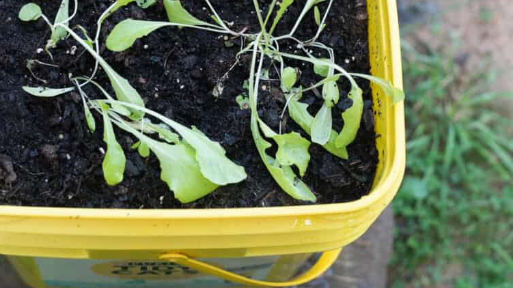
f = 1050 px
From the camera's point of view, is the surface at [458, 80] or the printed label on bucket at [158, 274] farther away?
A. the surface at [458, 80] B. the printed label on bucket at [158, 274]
A
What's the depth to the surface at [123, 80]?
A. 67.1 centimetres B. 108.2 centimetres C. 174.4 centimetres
A
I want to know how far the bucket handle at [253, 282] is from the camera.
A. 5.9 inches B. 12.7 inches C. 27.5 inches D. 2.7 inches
C
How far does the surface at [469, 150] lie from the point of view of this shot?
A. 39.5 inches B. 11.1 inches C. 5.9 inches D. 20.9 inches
A
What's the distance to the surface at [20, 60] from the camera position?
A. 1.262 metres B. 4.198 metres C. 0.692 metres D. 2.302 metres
C
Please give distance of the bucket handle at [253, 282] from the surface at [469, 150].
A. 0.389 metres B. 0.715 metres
A
